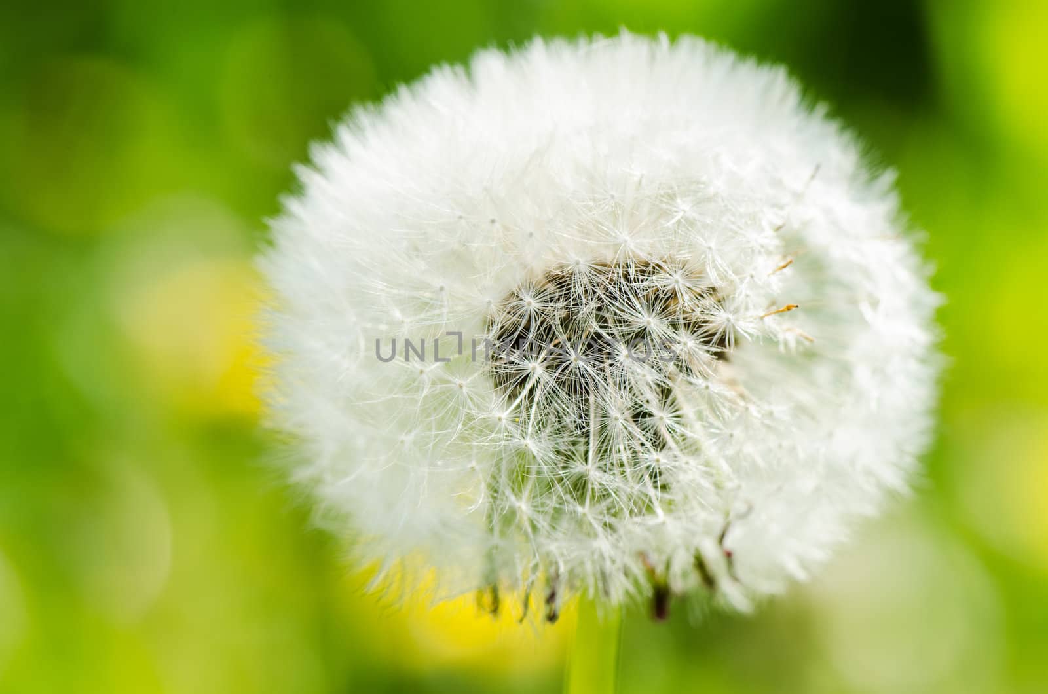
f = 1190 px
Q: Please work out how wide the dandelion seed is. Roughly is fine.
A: 4 centimeters
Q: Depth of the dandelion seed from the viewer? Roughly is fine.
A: 8 centimeters
